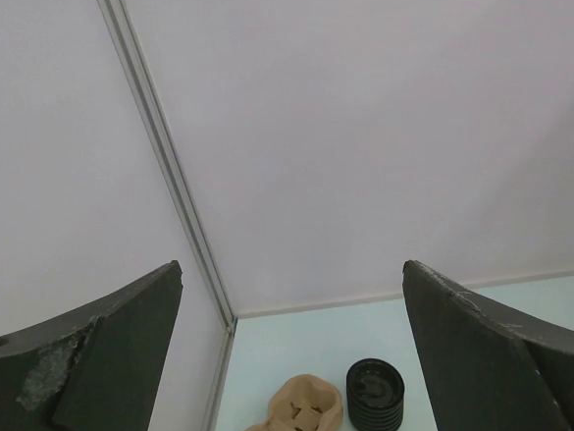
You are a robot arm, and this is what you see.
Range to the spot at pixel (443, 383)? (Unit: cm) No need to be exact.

11 centimetres

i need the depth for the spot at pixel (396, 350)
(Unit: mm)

736 millimetres

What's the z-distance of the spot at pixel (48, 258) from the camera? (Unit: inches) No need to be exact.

17 inches

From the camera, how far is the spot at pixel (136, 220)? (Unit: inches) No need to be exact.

24 inches

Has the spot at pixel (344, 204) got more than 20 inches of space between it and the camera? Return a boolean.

True

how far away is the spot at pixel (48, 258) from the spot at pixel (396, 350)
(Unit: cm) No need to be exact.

61 centimetres

